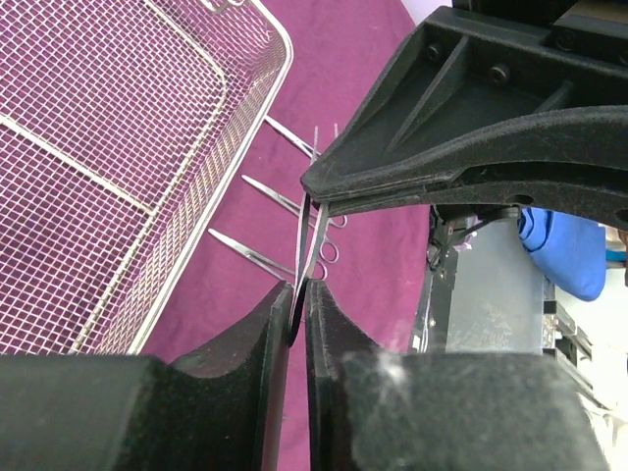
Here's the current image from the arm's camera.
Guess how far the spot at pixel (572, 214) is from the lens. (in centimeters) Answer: Looks like 13.7 centimeters.
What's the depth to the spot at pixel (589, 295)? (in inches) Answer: The spot at pixel (589, 295) sits about 35.2 inches away.
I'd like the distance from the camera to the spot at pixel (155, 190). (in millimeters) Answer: I'd estimate 299 millimeters.
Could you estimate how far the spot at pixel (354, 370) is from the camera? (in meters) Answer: Approximately 0.033 meters.
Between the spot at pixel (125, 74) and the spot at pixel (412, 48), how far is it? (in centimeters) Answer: Around 24.3 centimeters, point to point.
